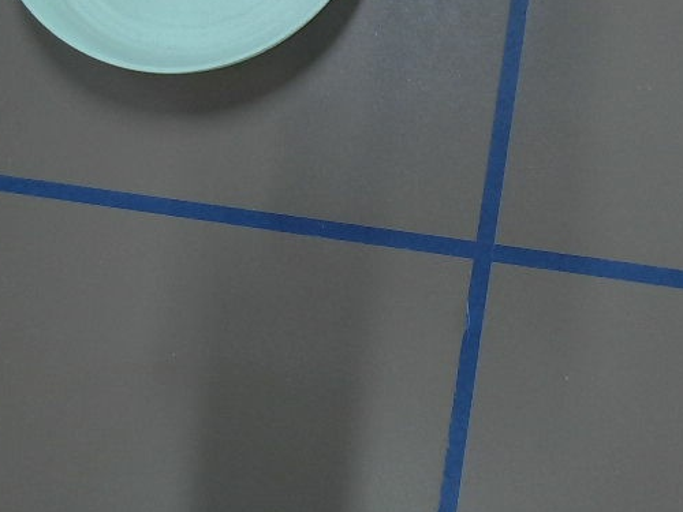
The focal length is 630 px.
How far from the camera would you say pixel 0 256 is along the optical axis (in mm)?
381

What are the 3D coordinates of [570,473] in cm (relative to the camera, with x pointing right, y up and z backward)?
(12.6, -12.0, -35.0)

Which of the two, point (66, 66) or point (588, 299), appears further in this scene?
point (66, 66)

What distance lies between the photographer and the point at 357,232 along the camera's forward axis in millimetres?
366

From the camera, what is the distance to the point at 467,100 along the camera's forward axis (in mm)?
366

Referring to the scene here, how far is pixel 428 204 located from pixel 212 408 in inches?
6.80

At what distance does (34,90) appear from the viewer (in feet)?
1.27

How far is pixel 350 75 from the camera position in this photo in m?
0.37

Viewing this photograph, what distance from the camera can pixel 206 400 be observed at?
36.7cm

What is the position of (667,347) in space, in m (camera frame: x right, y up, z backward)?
(0.179, -0.050, -0.350)

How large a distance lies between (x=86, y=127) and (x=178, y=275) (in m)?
0.11

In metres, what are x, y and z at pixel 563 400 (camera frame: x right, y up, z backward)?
(0.123, -0.080, -0.352)

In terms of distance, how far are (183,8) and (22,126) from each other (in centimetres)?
12.4

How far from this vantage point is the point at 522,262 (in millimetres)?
359

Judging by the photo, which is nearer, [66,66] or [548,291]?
[548,291]

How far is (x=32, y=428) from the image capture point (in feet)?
1.22

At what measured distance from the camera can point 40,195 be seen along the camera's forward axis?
38.2 cm

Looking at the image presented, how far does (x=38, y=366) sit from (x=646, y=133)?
37.9cm

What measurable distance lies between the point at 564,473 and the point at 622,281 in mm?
110

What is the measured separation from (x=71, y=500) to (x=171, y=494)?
61mm
